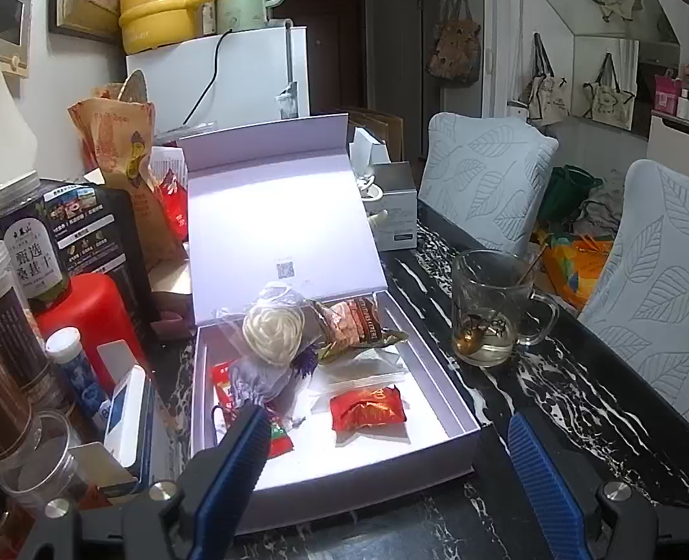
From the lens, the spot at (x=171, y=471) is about 11.6 inches away.
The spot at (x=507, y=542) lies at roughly 9.2 inches from the camera.
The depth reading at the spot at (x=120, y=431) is 9.7 inches.
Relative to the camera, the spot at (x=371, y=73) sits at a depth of 142.9 inches.
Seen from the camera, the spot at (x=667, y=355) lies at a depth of 19.0 inches.
